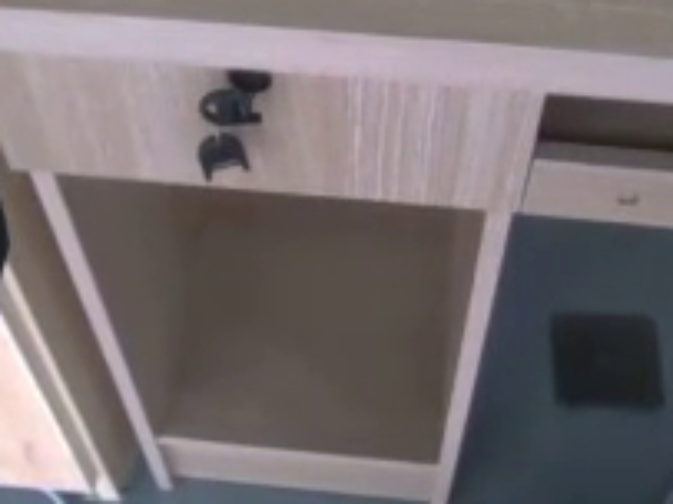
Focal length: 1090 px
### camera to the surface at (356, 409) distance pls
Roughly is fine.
roughly 101 cm

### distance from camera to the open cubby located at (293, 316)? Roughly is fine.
roughly 106 cm

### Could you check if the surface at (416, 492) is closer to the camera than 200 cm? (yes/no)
yes

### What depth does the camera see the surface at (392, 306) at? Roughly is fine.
roughly 107 cm

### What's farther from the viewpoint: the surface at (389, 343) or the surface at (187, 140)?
the surface at (389, 343)

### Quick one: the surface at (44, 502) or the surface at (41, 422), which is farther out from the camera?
the surface at (44, 502)

